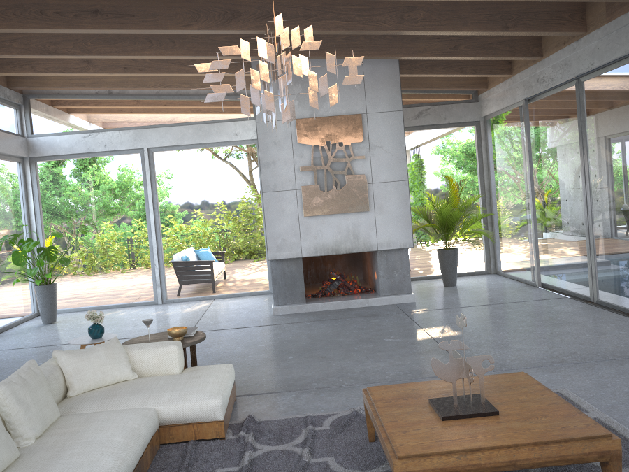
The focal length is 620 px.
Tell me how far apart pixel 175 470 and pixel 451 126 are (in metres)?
8.42

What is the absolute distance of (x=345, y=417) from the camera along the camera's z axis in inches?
169

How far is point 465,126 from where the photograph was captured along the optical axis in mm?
10754

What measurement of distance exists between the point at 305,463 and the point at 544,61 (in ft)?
21.1

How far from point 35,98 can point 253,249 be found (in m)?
4.47

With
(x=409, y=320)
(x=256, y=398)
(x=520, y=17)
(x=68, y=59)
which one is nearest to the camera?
(x=256, y=398)

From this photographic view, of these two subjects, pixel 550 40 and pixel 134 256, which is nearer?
pixel 550 40

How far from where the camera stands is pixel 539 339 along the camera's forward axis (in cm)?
608

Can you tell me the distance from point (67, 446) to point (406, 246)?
601 cm

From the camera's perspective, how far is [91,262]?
10607 millimetres

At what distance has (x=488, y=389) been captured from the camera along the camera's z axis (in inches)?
143

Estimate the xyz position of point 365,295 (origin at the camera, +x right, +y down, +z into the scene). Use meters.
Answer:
(0.74, 0.86, 9.00)

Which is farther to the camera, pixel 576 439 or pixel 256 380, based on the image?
pixel 256 380

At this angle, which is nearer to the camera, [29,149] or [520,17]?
[520,17]

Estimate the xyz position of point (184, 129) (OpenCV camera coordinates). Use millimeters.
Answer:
(-2206, -1809, 10502)

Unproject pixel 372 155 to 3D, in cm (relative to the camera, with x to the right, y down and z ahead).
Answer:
(80, -112, 859)

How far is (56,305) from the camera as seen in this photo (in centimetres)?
959

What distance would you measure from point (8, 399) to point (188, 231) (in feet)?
24.0

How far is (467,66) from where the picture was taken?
29.7 ft

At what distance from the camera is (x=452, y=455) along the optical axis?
2815mm

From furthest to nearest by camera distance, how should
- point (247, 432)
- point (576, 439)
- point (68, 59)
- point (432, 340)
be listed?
point (68, 59), point (432, 340), point (247, 432), point (576, 439)

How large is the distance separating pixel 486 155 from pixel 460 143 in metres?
0.48

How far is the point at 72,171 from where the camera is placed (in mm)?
10511
